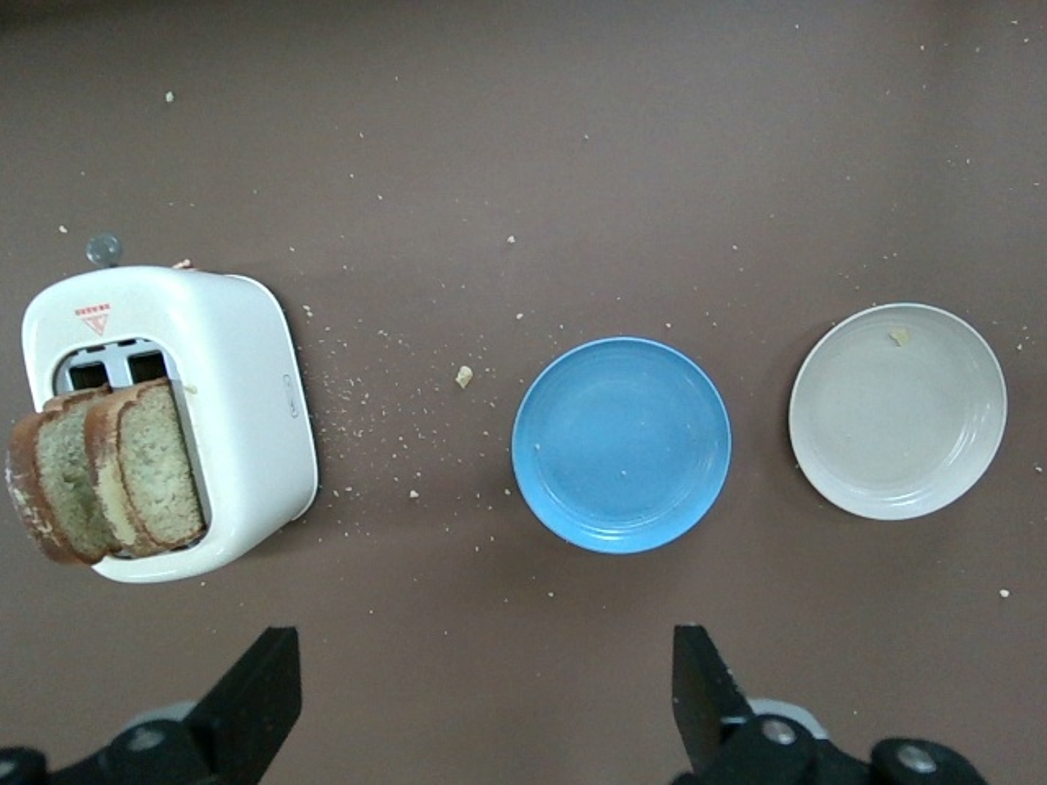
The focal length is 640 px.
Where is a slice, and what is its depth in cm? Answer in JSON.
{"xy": [133, 432], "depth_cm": 38.4}
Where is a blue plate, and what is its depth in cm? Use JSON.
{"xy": [624, 429], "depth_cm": 58.7}
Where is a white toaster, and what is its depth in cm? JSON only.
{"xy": [121, 326], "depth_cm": 42.3}
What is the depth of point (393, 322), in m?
0.582
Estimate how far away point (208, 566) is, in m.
0.444
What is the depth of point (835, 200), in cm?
56.9
